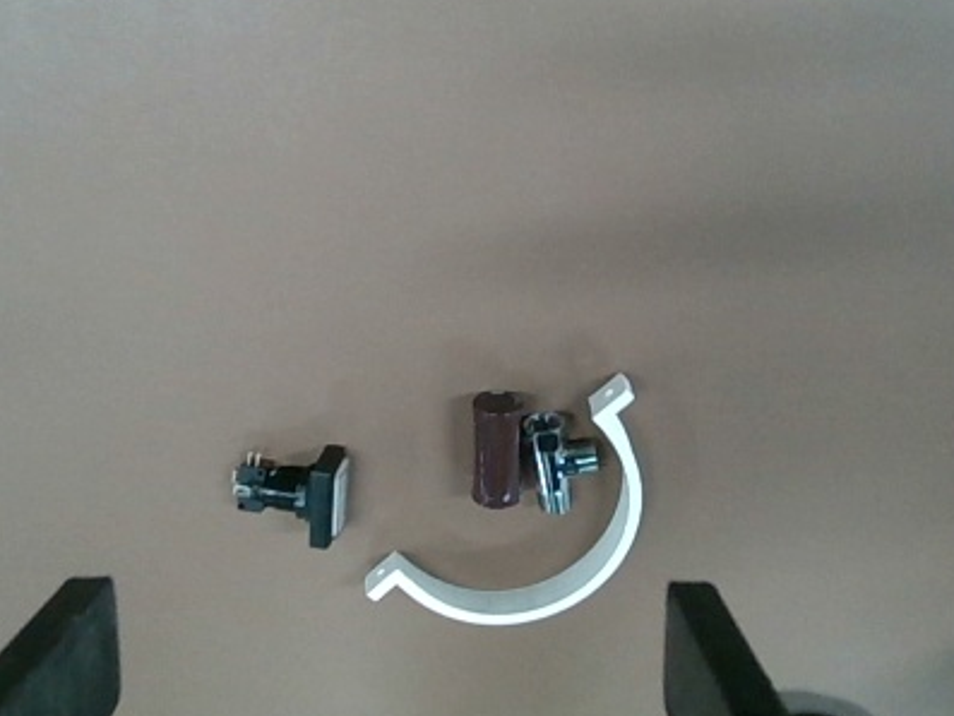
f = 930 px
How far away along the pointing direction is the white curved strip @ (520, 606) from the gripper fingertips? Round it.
15 inches
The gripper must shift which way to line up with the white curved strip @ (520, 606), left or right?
Right
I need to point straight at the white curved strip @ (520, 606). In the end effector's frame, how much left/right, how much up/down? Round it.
2 inches to the right / 7 inches down
